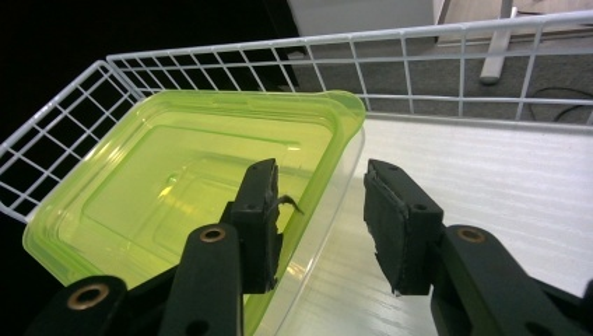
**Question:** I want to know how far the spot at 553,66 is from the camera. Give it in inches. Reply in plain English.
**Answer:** 40.8 inches or so.

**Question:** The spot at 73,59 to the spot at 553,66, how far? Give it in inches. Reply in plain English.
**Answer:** About 62.3 inches.

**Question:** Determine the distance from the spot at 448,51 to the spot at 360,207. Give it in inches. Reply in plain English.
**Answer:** 60.7 inches

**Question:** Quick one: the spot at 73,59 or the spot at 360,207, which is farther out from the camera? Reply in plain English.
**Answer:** It would be the spot at 73,59.

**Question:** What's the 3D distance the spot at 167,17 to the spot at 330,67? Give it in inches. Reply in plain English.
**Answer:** 32.7 inches or so.

